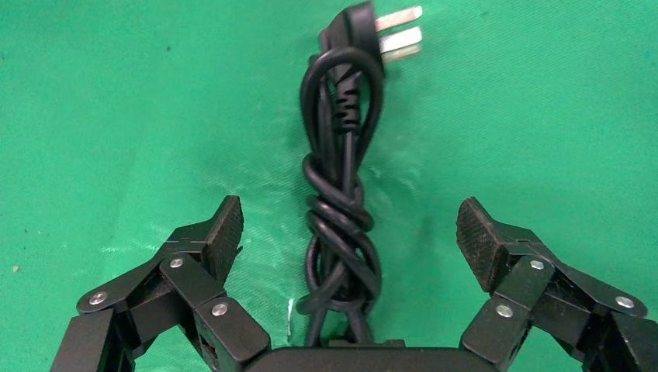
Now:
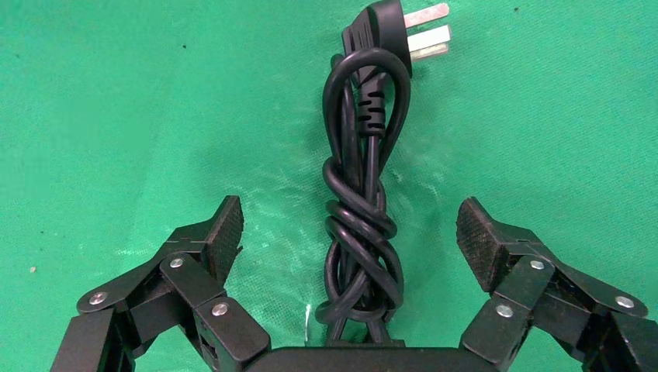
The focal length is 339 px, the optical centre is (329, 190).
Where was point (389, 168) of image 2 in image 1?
[366, 165]
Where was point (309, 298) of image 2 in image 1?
[292, 293]
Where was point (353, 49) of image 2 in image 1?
[329, 49]
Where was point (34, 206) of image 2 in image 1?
[18, 205]
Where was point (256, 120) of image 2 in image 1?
[238, 119]
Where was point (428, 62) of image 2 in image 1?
[402, 63]
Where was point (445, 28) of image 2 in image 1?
[417, 29]
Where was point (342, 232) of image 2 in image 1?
[321, 225]
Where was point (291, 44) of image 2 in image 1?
[272, 46]
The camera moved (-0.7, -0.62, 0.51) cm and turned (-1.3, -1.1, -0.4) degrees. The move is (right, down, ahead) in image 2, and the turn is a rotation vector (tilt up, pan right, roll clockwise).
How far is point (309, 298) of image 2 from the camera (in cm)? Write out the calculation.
Same point in image 1: (292, 293)
Lens distortion: small
Corrected for the turn = (292, 293) rotated by (1.3, 1.1, 0.4) degrees = (298, 284)
Disparity in y = 284 − 298 = -14 px
Pixels from centre = 284 − 190 = 94 px
Depth = (focal length × move down − pixels from centre × move ahead) / disparity = (339 × (-0.62) − 94 × 0.51) / (-14) = (-210.18 − 47.94) / (-14) = -258.12 / (-14) = 18.4 cm
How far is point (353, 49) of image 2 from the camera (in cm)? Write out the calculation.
Same point in image 1: (329, 49)
Lens distortion: small
Corrected for the turn = (329, 49) rotated by (1.3, 1.1, 0.4) degrees = (337, 40)
Disparity in x = 337 − 353 = -16 px
Pixels from centre = 337 − 329 = 8 px
Depth = (focal length × move right − pixels from centre × move ahead) / disparity = (339 × (-0.7) − 8 × 0.51) / (-16) = (-237.3 − 4.08) / (-16) = -241.38 / (-16) = 15.1 cm
